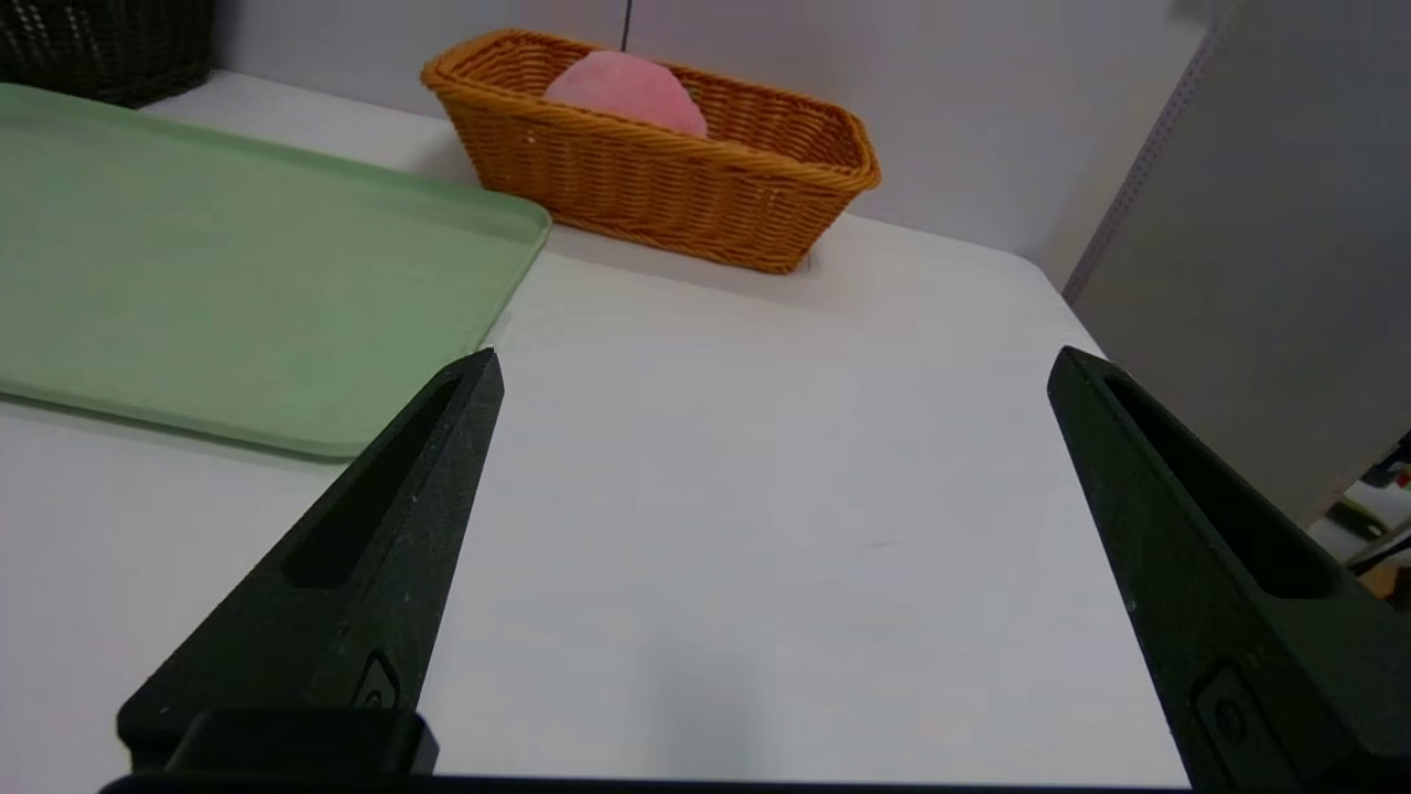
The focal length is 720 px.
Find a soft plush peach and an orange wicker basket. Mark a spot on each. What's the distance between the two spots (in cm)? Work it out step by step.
Soft plush peach: pixel (620, 84), depth ≈ 47.2 cm
Orange wicker basket: pixel (732, 200), depth ≈ 45.9 cm
Offset in the image plane ≈ 10.9 cm
Depth offset = 47.2 - 45.9 = 1.3 cm
Straight-line distance = √(offset in the image plane² + depth offset²) = √(10.9² + 1.3²) = 11.0 cm
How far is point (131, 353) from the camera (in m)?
0.30
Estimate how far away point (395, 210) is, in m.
0.46
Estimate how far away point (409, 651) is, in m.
0.08
